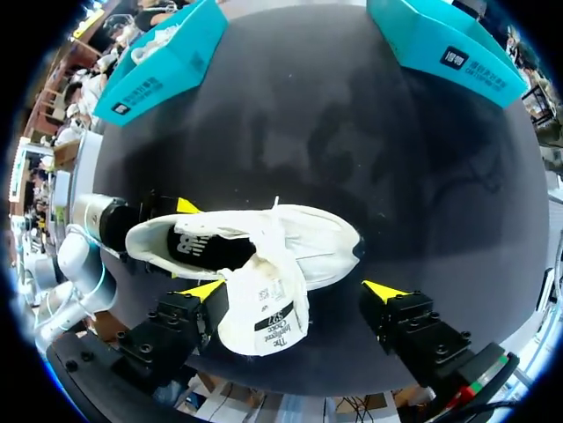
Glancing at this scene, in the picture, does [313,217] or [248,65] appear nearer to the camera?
[313,217]

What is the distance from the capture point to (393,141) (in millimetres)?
228

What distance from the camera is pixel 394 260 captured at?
0.740ft

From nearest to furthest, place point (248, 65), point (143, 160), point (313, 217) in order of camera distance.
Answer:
point (313, 217) < point (248, 65) < point (143, 160)

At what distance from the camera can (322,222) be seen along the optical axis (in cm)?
18.8

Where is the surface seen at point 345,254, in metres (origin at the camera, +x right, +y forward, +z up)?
(0.052, 0.181, -0.038)

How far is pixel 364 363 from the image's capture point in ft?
0.739

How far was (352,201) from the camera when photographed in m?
0.237

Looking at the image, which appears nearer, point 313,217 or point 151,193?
point 313,217

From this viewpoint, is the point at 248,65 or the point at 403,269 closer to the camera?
the point at 403,269

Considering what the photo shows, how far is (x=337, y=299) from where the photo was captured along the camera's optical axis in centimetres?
23.7

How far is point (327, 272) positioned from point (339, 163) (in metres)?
0.145

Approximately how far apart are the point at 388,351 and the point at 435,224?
0.754 ft

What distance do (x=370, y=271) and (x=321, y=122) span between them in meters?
0.225

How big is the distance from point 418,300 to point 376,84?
321mm

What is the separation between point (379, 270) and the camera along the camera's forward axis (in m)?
0.229

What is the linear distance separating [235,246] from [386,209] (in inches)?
8.21

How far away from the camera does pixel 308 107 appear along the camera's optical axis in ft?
0.818

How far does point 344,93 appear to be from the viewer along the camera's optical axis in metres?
0.240

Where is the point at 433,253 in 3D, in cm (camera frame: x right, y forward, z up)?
(20.7, 21.5, -5.4)

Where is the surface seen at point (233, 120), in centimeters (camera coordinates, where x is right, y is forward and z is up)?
(-10.2, 26.9, 16.2)

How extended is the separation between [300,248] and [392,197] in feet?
0.488

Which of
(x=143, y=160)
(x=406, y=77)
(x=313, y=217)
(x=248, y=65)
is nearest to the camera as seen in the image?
(x=313, y=217)
